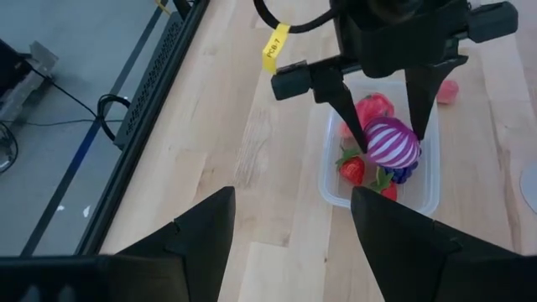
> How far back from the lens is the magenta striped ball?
0.242 m
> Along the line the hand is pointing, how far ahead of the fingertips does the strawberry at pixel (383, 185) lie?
0.184 m
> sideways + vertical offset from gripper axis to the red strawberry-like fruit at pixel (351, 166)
right by 0.086 m, then down by 0.070 m
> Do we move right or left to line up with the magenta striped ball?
right
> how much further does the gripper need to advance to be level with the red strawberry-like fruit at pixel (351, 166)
0.206 m
